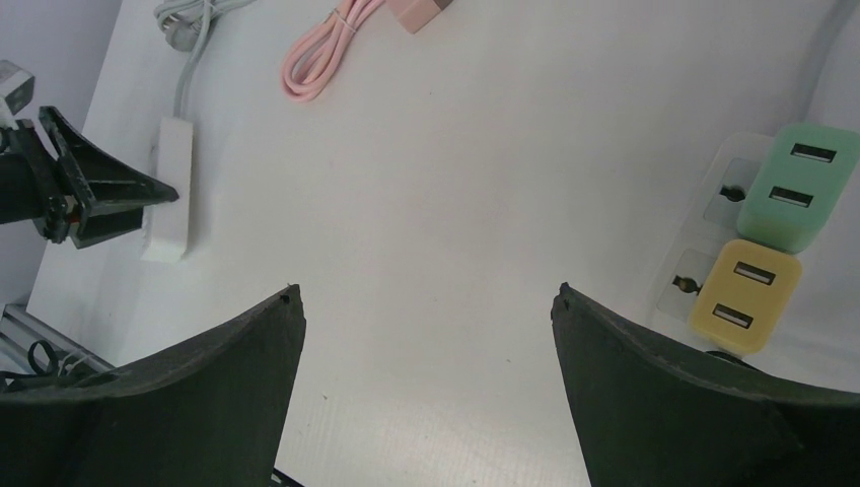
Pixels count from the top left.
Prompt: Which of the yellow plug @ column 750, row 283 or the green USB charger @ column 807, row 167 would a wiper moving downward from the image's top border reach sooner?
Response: the green USB charger

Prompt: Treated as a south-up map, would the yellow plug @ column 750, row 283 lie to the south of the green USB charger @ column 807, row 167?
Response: no

